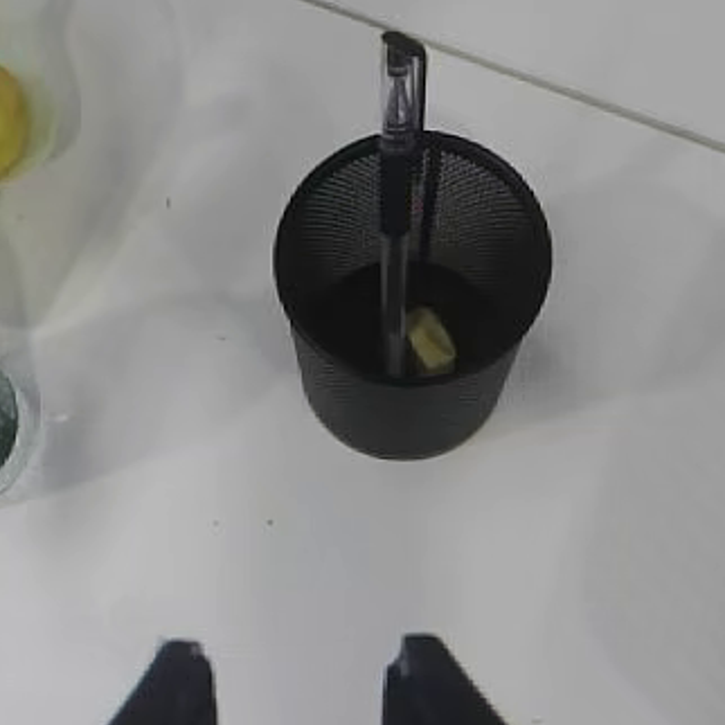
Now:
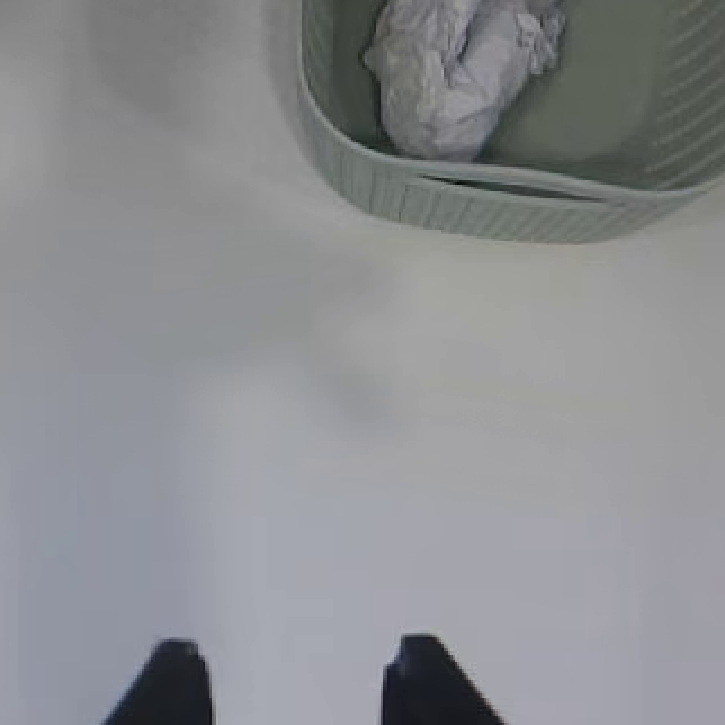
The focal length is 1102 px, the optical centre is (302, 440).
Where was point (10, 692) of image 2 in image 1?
out of view
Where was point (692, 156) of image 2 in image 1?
out of view
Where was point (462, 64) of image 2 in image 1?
out of view
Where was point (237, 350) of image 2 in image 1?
out of view
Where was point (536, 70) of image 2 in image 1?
out of view
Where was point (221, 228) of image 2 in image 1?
out of view
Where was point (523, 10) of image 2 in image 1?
out of view
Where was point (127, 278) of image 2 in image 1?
out of view
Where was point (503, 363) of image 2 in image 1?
out of view
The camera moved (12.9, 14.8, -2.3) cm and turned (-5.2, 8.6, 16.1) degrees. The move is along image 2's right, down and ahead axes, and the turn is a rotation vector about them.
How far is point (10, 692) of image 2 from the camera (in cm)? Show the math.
In image 1: out of view, so can't triangulate
Depth by eye: about 40.5 cm
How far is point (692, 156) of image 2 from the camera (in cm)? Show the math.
In image 1: out of view, so can't triangulate
Depth by eye: about 38.3 cm
